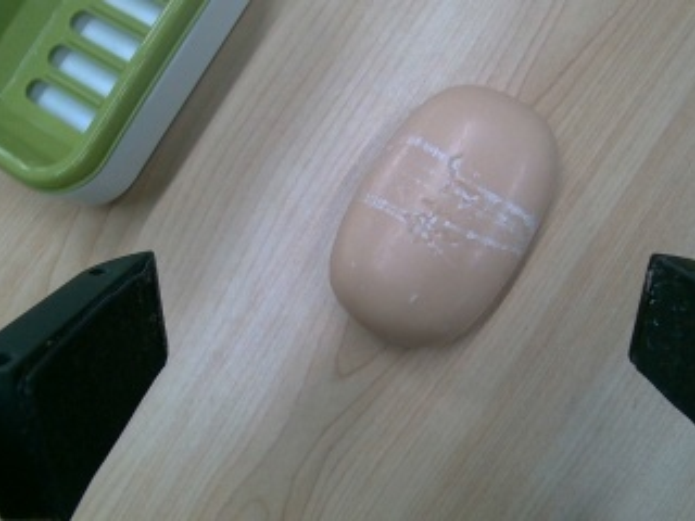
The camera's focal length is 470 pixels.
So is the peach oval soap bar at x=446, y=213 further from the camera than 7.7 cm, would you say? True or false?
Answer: true
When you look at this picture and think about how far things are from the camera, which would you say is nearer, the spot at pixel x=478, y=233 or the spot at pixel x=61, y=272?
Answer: the spot at pixel x=478, y=233
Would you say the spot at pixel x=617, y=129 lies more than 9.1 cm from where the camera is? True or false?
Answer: true
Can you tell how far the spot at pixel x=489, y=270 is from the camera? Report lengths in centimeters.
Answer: about 14.7 cm
